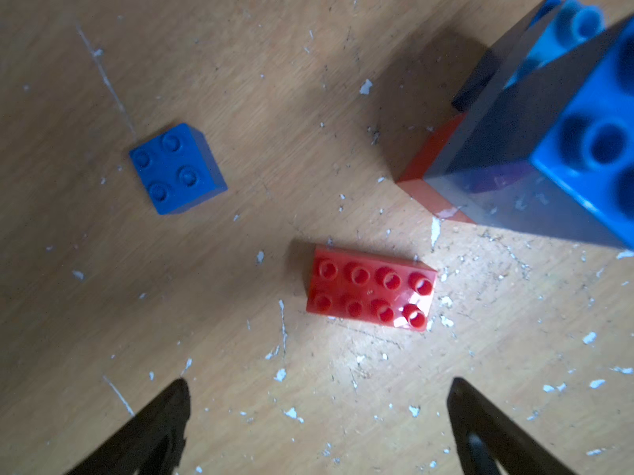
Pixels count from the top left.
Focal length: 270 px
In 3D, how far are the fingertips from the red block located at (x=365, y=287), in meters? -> 0.056 m
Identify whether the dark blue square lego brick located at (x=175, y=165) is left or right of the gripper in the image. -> left
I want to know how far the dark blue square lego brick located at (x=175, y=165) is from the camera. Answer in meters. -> 0.127 m
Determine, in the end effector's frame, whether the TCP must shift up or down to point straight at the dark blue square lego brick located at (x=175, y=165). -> up
